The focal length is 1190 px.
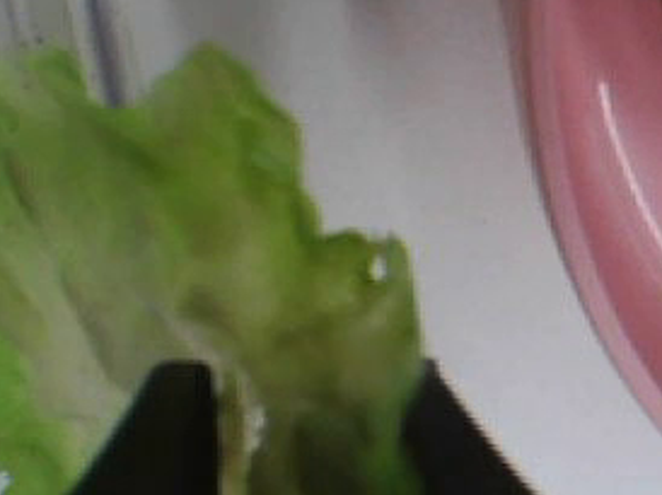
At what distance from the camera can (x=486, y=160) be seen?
0.18 meters

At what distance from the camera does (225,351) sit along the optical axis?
11.1cm

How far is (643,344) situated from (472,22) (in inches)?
2.08

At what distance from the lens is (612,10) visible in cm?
16.0

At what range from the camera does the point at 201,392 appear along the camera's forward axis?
110 millimetres

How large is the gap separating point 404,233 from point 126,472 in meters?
0.10

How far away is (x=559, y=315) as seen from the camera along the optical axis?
195 mm

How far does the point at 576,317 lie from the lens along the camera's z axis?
195mm

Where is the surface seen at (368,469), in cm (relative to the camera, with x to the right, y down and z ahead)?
(0.3, 1.9, 10.4)

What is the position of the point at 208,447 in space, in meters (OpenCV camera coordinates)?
(-0.010, 0.017, 0.103)

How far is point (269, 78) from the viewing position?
17.1 centimetres

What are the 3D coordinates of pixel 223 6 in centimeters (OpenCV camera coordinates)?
(-1.5, -3.4, 16.5)

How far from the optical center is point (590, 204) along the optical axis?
0.17 metres

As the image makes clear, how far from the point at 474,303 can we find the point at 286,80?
4.8cm

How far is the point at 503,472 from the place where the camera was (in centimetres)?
9.6
